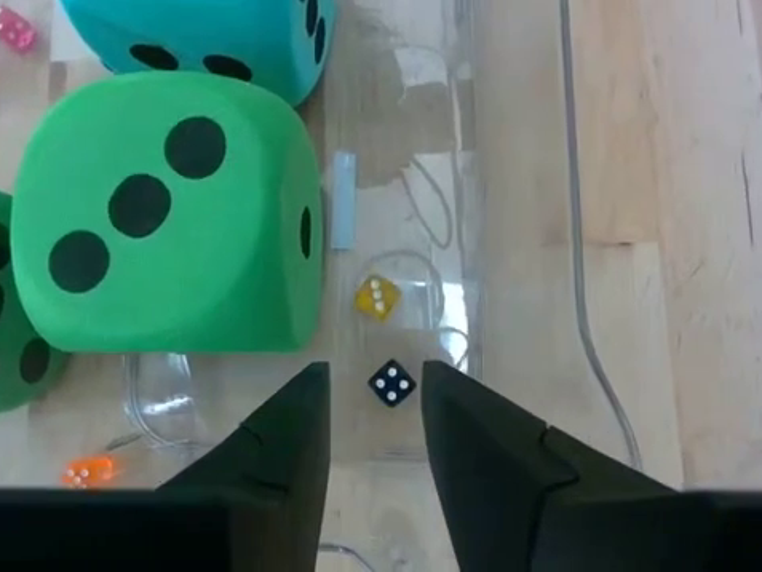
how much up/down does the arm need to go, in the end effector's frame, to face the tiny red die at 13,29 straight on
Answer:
up by 8.8 cm
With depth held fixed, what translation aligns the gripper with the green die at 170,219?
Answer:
left by 5.2 cm, up by 2.6 cm
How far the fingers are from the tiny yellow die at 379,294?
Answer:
10.1 cm
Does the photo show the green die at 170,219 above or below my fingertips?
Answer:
above
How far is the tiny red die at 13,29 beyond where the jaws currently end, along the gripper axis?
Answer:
17.1 cm
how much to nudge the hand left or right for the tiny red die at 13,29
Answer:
left by 16.1 cm
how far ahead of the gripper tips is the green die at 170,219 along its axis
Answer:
3.5 cm
